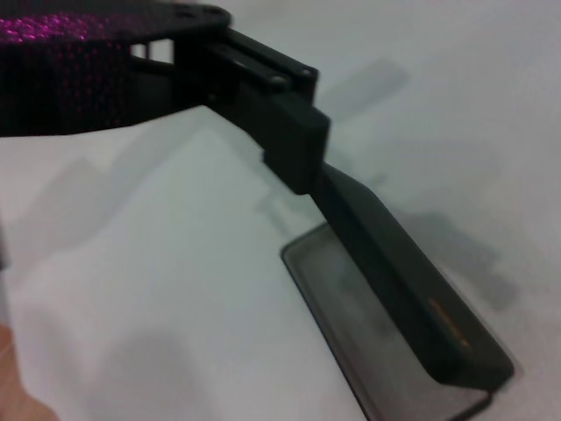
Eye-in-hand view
Query: does pixel column 236, row 392 sit further than 40 cm away from the lens
Yes or no?
Result: No.
Query: Judging from the image, how far is pixel column 249, row 367 from pixel column 440, row 41?
Result: Roughly 30.8 cm.
Query: How far is pixel column 249, row 367 from me, looking through this camera?
Result: Roughly 33.4 cm.
Query: Which one is deeper in the image, pixel column 438, row 339 or pixel column 325, row 391?
Result: Pixel column 325, row 391.
Query: Is pixel column 195, row 403 more distant from the camera than 20 cm? Yes or no?
Result: Yes.
Query: In terms of distance to the camera, which is greater: pixel column 140, row 390 or pixel column 440, row 41?
Result: Pixel column 440, row 41.
Query: How far does pixel column 438, row 339 sit from pixel column 140, row 390?
Result: Roughly 21.0 cm.
Query: Tell me the distance between pixel column 236, row 392 and pixel column 325, row 391.
Result: Roughly 5.7 cm.
